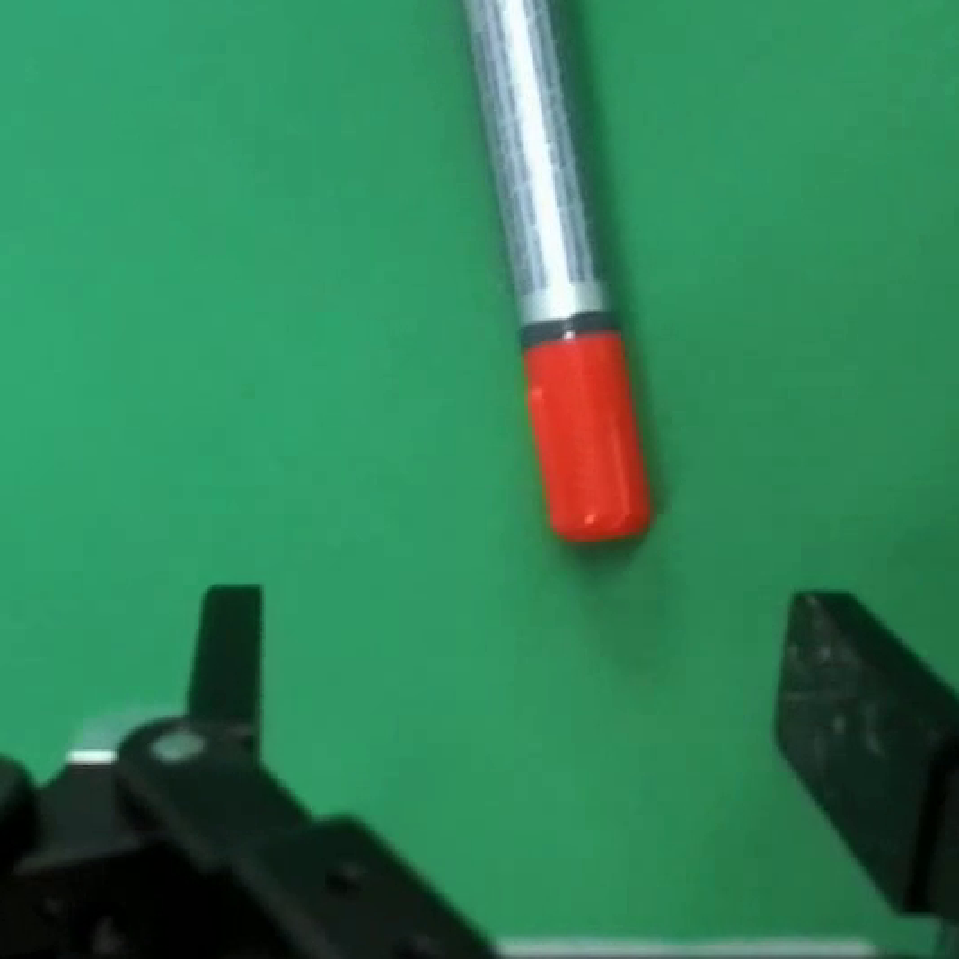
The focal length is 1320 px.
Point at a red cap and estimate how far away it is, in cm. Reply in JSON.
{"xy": [575, 367], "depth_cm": 24.1}
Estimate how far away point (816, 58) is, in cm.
23.2
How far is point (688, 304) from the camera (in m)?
0.242
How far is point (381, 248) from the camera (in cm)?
26.7
